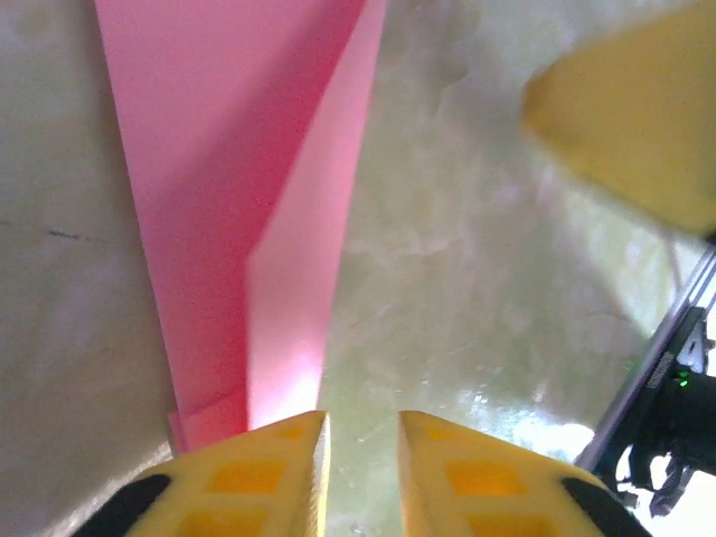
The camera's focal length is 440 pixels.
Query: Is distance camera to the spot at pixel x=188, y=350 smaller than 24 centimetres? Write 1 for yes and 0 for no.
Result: 1
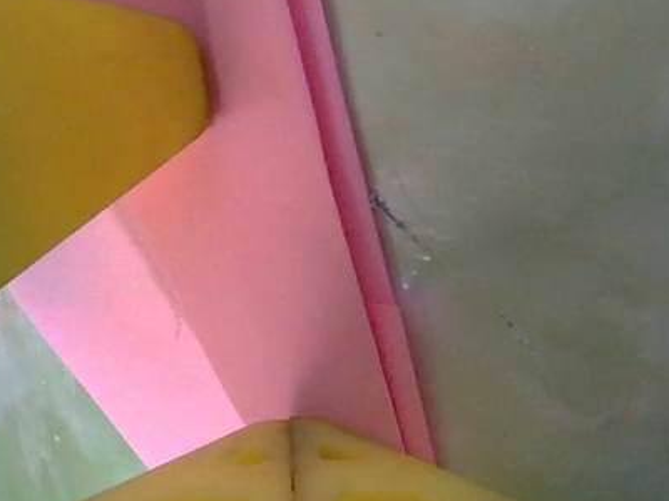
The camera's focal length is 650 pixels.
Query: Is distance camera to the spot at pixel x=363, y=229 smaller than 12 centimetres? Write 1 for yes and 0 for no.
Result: 1
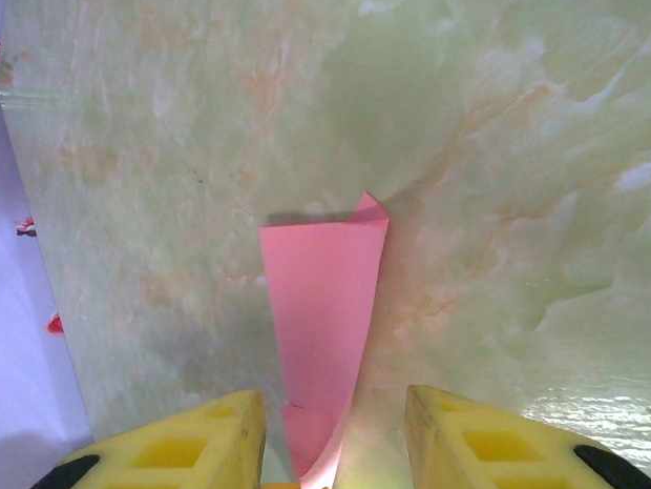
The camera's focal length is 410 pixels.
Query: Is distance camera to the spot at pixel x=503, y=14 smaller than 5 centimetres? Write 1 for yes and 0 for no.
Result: 0
